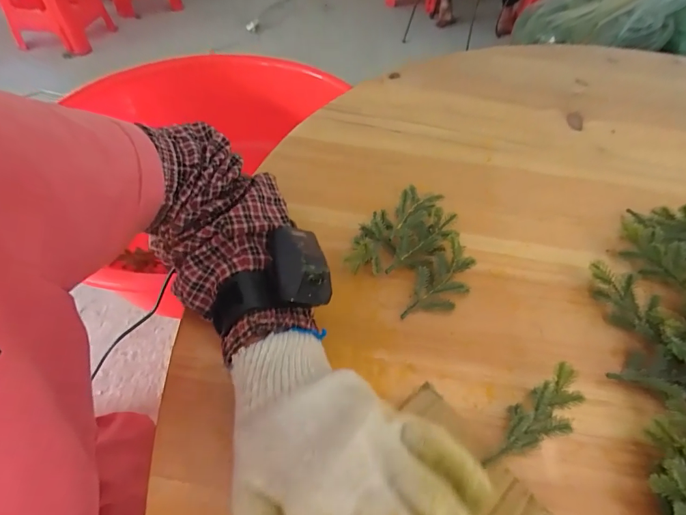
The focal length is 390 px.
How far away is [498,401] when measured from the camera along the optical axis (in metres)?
0.28

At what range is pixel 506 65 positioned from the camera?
644mm

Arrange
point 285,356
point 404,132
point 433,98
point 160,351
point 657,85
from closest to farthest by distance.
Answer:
1. point 285,356
2. point 404,132
3. point 433,98
4. point 657,85
5. point 160,351

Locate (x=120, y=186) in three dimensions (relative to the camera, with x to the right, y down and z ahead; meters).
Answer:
(-0.151, -0.048, 0.272)

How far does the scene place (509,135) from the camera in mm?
503

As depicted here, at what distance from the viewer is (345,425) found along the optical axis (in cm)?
20.6

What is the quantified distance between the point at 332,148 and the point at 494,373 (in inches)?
12.24

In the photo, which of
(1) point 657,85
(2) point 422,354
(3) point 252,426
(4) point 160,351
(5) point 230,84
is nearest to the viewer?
(3) point 252,426

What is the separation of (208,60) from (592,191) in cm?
81.3

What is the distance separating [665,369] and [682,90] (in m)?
0.58

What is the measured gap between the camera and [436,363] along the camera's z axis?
299 millimetres

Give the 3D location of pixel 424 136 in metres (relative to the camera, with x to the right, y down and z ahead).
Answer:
(0.105, -0.155, 0.501)

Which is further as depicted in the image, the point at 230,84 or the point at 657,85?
the point at 230,84

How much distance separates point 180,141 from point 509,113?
1.438 feet

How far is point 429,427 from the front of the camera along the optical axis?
0.21 m

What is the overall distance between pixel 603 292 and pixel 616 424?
4.34 inches

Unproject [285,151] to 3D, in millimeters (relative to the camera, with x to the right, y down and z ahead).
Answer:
(-69, -128, 476)

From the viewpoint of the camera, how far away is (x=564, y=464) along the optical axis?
258 millimetres

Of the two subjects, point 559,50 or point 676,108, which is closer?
point 676,108

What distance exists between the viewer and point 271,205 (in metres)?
0.31

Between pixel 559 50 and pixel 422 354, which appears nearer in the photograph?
pixel 422 354

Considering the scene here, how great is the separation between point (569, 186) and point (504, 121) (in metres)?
0.13

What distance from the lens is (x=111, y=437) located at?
38.1cm
